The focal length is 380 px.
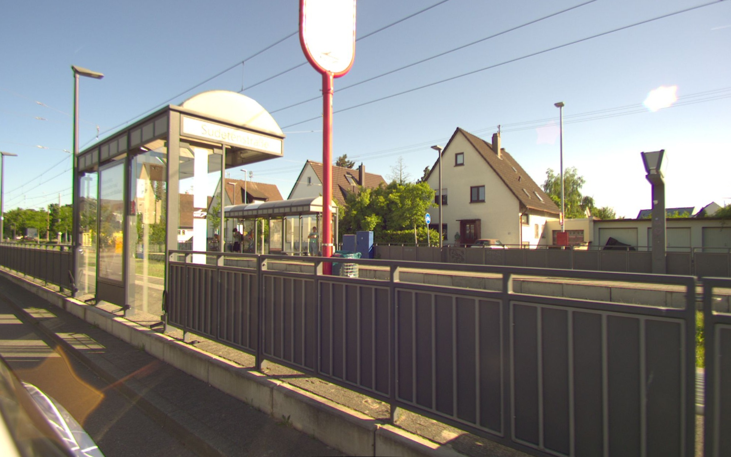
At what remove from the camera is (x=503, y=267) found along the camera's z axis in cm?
1325

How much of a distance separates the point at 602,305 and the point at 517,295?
84.7 inches

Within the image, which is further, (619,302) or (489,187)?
(489,187)

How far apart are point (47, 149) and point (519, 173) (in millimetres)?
34273

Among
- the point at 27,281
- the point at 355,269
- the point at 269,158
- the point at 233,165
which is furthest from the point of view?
the point at 355,269

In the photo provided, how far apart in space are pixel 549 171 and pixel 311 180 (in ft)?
131

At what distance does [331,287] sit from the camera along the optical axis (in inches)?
399

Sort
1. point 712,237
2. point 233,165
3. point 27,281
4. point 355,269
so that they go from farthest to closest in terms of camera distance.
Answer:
point 712,237 → point 355,269 → point 27,281 → point 233,165

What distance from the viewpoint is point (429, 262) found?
15.1 m

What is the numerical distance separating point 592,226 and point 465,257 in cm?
1755

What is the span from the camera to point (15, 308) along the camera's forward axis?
746 cm

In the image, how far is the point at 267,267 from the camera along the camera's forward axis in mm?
17468

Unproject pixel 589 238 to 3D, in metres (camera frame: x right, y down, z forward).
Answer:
(16.11, 0.80, 26.61)

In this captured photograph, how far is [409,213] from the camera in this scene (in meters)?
22.3

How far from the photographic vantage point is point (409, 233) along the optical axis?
88.0 ft

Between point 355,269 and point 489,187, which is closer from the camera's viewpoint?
point 355,269

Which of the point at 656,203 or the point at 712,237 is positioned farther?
the point at 712,237

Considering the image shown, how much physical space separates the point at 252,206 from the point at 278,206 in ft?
8.45

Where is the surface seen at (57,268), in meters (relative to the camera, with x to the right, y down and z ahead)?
(-6.45, 0.85, 8.10)

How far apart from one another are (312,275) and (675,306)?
11347 millimetres

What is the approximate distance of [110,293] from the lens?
7.74 metres

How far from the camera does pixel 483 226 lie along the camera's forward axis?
2862 cm

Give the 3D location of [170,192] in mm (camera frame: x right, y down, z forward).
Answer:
(-2284, -414, 4590)
